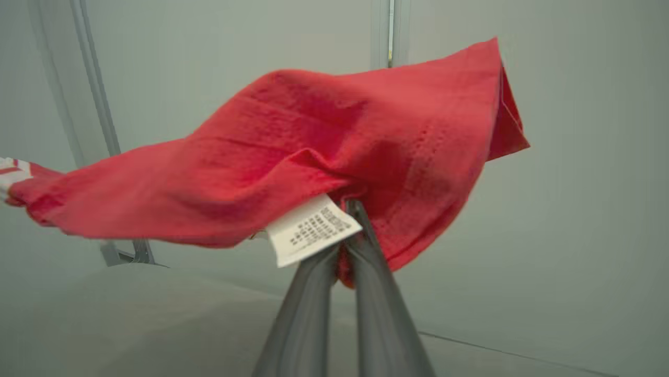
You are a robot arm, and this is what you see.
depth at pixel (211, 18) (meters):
0.617
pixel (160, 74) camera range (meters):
0.718
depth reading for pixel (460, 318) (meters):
0.645
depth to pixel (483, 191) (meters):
0.539
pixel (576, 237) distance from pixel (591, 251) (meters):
0.043
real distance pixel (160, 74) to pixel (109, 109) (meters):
0.295
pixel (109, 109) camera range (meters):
0.840
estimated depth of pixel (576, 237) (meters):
0.506
